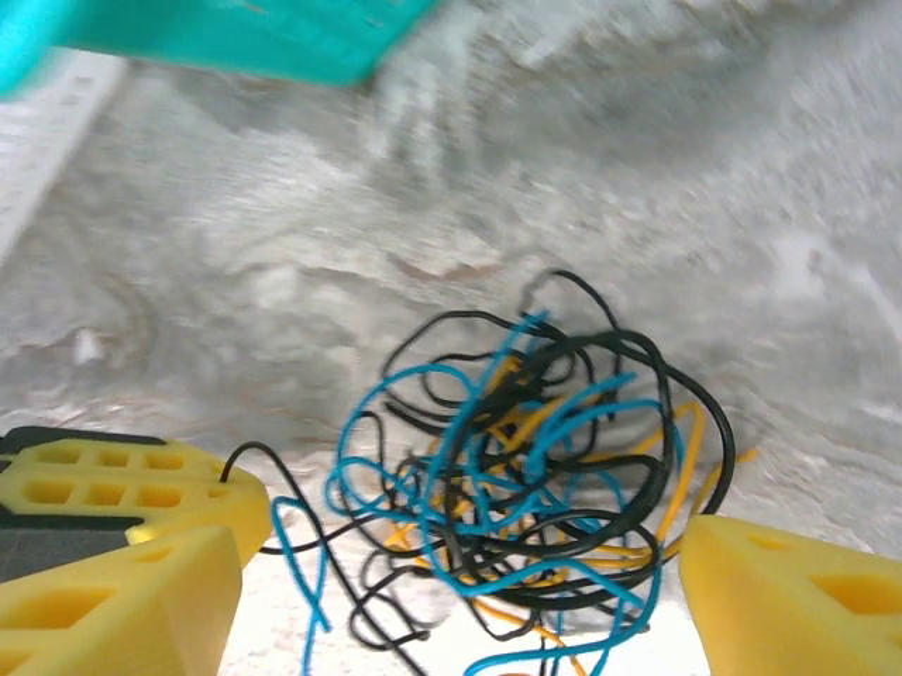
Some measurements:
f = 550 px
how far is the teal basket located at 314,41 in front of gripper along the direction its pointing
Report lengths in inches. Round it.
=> 4
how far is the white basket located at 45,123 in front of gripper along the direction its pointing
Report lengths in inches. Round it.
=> 8
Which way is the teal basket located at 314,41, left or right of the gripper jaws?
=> left
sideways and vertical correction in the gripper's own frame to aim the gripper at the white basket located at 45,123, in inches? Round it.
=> left by 7, up by 2
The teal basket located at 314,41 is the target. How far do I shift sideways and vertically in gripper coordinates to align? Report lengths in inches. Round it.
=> left by 2, up by 3
